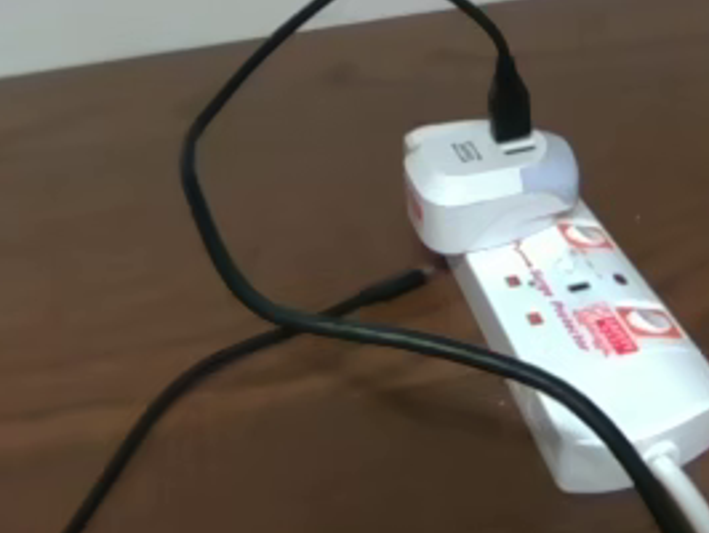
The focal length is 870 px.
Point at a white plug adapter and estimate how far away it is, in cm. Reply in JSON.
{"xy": [494, 190], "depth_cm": 33.7}
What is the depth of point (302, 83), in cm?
54.2
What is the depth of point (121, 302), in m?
0.38
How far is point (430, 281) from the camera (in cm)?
37.1
